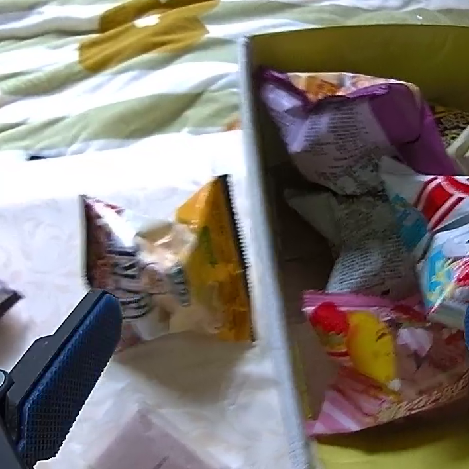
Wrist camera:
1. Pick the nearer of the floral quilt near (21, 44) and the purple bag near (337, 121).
the purple bag
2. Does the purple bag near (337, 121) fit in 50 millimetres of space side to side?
no
